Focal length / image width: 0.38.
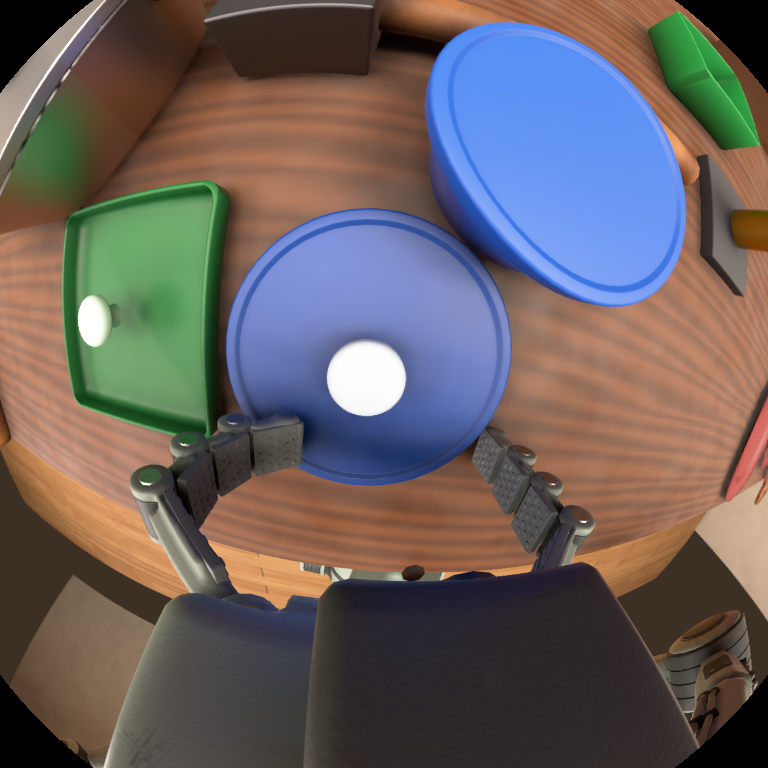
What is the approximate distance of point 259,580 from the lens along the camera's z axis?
159.6 cm

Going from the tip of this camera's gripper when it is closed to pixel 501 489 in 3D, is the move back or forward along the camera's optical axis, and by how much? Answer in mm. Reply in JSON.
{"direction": "back", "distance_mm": 27}

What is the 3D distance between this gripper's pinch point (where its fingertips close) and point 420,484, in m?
0.046

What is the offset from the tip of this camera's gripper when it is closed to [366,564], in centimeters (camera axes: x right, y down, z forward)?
(-1.0, 11.2, 4.4)

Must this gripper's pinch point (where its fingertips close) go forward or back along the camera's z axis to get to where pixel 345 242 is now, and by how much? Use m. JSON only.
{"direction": "back", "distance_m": 0.044}

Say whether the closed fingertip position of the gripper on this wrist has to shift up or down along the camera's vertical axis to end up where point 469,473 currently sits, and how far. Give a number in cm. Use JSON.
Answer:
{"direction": "down", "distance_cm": 2.8}

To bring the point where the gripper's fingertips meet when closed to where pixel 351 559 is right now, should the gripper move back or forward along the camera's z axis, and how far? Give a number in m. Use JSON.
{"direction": "forward", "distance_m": 0.041}

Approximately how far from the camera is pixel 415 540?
183mm

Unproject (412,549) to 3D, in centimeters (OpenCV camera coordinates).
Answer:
(2.1, 12.0, 18.6)

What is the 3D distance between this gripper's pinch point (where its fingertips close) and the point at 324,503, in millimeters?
62

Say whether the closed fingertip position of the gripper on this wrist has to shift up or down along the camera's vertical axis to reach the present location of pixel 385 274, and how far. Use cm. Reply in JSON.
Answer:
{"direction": "up", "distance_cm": 6.8}

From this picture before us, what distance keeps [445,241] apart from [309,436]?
104mm

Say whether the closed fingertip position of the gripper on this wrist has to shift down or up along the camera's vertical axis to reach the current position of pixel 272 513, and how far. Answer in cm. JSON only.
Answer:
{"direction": "down", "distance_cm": 6.1}

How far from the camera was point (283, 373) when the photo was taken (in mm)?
121

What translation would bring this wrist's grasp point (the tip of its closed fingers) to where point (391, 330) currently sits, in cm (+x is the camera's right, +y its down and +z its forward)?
(0.7, -4.7, -3.1)

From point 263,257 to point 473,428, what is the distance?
0.120 m

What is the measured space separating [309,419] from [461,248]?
99mm

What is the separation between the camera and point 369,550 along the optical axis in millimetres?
185

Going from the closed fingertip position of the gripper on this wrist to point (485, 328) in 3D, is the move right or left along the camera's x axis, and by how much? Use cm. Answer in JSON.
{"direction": "right", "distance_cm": 4.7}

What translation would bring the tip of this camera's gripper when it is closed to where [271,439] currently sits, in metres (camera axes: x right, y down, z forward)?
(-0.042, -0.003, -0.037)
